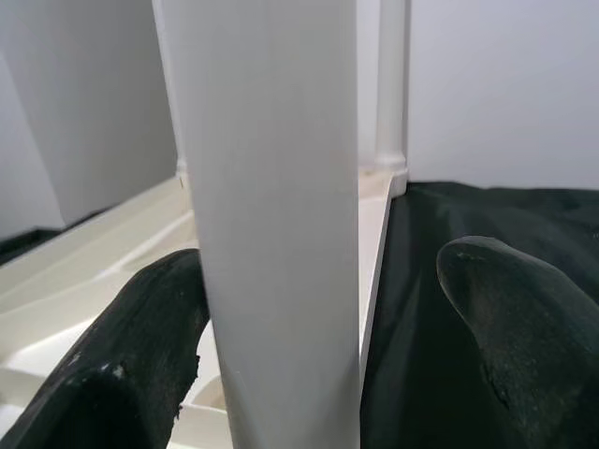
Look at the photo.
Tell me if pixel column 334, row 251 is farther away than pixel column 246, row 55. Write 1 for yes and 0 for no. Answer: 1
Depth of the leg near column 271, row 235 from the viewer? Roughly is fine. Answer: Approximately 7 centimeters
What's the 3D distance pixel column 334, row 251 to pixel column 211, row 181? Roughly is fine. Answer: Approximately 3 centimeters
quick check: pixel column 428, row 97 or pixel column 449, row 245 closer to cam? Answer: Pixel column 449, row 245
